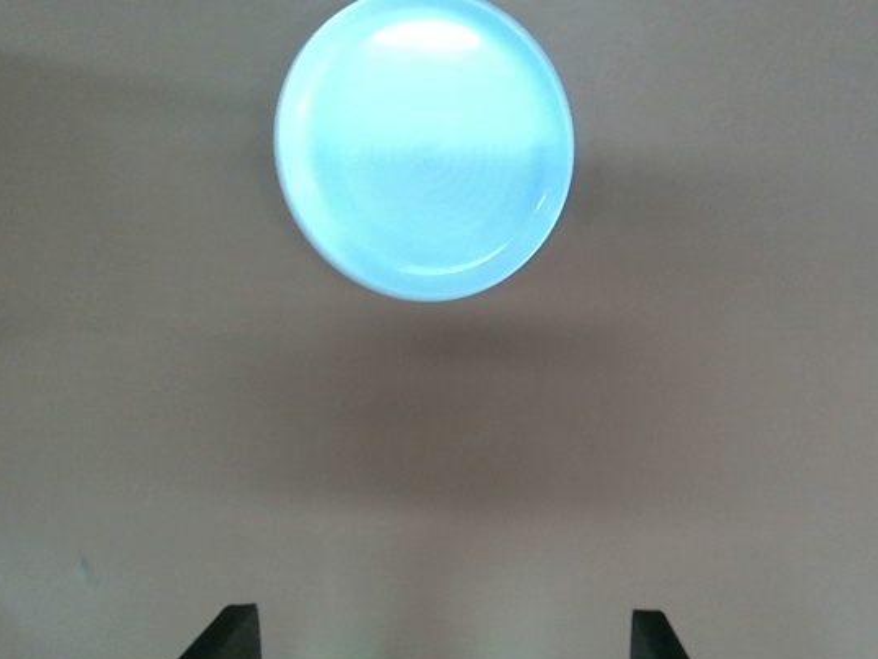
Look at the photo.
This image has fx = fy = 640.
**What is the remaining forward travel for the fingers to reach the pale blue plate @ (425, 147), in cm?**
26.9 centimetres from the fingertips.

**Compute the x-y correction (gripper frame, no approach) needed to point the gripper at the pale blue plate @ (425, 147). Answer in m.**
The sideways and vertical offset from the gripper's axis to the pale blue plate @ (425, 147) is 0.030 metres to the left and 0.190 metres up.

